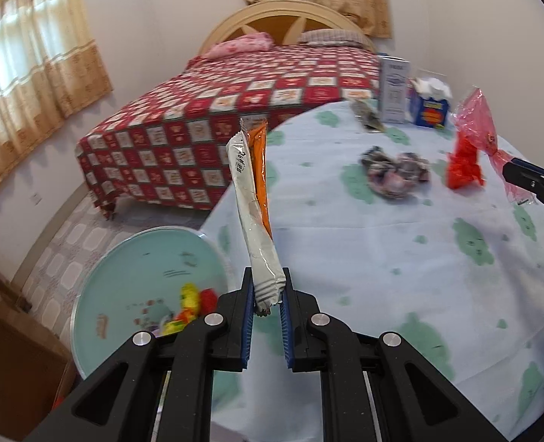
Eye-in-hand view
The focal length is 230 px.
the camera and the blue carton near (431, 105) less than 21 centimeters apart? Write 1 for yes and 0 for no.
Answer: 0
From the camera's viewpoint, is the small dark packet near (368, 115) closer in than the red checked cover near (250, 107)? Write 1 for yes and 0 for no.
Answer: 1
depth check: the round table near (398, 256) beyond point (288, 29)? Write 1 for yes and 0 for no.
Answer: 0
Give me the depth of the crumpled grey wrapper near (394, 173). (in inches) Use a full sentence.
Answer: From the viewpoint of this photo, the crumpled grey wrapper near (394, 173) is 9.7 inches away.
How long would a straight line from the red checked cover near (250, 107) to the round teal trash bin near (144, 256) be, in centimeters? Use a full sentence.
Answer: Measured point to point, the red checked cover near (250, 107) and the round teal trash bin near (144, 256) are 49.9 centimeters apart.
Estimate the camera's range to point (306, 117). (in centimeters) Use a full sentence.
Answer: The estimated depth of point (306, 117) from the camera is 41.1 centimeters.
